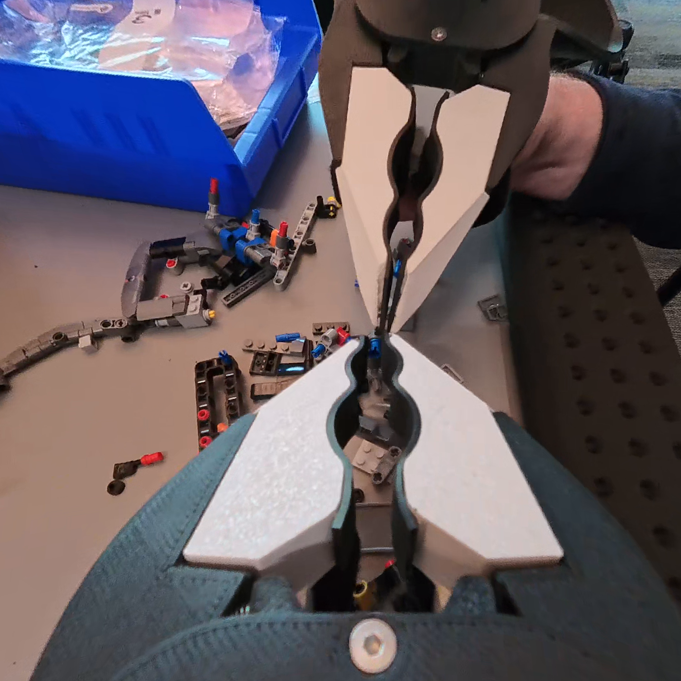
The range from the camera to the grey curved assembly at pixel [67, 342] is 269mm.
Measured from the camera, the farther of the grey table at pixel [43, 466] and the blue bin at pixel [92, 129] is the blue bin.
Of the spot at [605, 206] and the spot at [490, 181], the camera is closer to the spot at [490, 181].
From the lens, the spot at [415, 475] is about 74mm away.
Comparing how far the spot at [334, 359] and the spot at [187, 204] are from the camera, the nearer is the spot at [334, 359].
